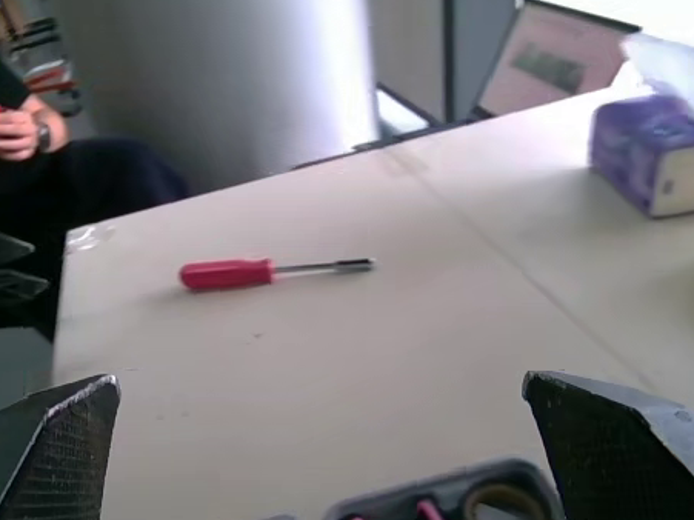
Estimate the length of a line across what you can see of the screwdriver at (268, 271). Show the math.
Physical span ≈ 17.3 cm
Opposite edges: (180, 277), (372, 264)
Span in pixels = √((372 - 180)² + (277 - 264)²) = 192 px
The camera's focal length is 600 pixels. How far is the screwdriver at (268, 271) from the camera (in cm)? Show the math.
Distance = focal length × physical span / span in pixels = 600 × 17.3 / 192 = 54.1 cm
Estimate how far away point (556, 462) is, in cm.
9.4
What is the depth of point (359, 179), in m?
0.677
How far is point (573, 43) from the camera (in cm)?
90.4
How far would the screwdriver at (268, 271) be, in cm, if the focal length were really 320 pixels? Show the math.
Distance = focal length × physical span / span in pixels = 320 × 17.3 / 192 = 28.8 cm
